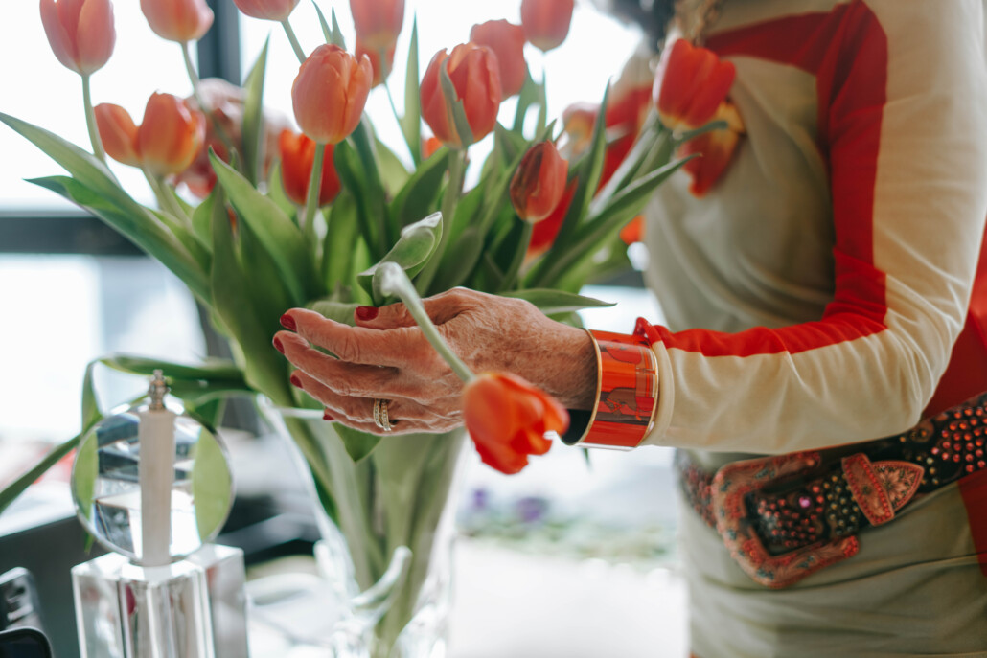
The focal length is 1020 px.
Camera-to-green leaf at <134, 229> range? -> 551 millimeters.
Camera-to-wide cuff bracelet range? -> 525 millimeters.
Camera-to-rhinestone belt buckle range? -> 664 millimeters.
